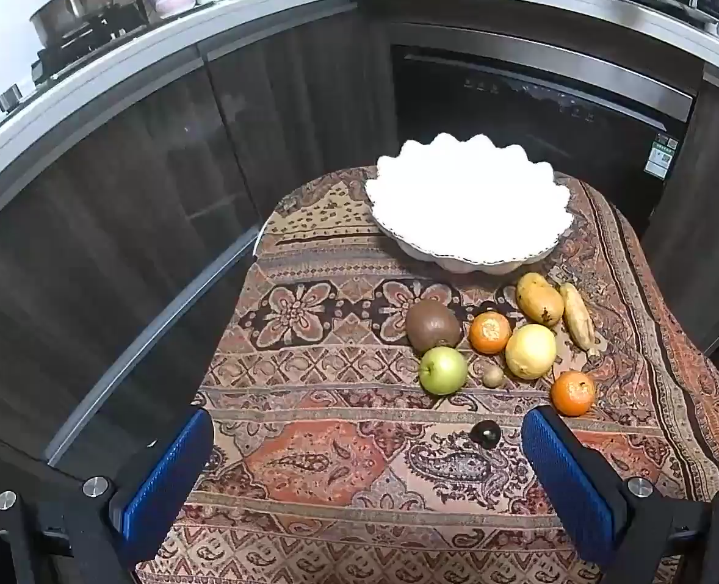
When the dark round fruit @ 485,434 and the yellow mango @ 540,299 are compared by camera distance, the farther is the yellow mango.
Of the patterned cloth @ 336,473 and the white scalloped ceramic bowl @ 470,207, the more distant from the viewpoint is the white scalloped ceramic bowl.
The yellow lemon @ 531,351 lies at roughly 0.336 m from the camera.
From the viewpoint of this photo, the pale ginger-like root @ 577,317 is 0.376 m away.
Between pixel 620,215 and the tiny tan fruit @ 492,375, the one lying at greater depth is pixel 620,215.
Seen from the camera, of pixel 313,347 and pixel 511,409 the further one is pixel 313,347.
